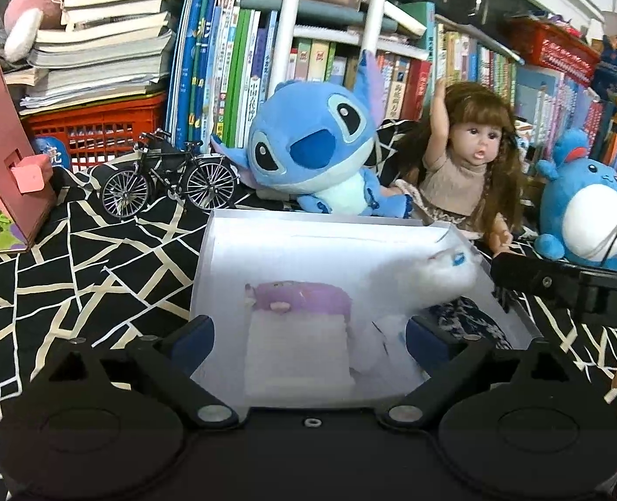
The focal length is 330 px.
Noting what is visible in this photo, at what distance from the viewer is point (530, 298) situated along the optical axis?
34.5 centimetres

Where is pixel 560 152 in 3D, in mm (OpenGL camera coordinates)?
(433, 165, -417)

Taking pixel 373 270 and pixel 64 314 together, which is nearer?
pixel 64 314

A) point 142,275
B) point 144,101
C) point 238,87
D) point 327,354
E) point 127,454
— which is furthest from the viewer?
point 238,87

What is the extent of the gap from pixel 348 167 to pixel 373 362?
21.3 centimetres

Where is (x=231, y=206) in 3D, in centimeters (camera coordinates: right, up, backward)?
(-10.3, 5.8, -42.4)

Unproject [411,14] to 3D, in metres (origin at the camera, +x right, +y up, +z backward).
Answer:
(0.164, 0.374, -0.400)

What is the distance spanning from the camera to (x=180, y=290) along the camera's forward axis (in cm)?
28.3

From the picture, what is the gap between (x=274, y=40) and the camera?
1.179 feet

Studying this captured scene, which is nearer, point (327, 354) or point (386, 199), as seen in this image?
point (327, 354)

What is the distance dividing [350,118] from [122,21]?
306 millimetres

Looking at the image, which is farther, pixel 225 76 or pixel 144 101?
pixel 225 76

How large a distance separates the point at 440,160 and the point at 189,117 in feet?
1.113

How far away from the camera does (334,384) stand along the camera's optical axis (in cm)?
18.5

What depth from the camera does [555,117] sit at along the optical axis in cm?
46.9

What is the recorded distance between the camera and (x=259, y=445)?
0.050 metres

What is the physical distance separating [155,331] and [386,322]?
183 mm

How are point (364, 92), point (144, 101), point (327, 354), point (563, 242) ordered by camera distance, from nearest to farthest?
point (327, 354)
point (144, 101)
point (364, 92)
point (563, 242)

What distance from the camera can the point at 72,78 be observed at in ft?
0.939

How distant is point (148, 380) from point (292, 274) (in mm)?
251

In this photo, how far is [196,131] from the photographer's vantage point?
1.287 feet

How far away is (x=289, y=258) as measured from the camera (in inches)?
13.29

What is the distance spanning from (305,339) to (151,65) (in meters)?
0.347
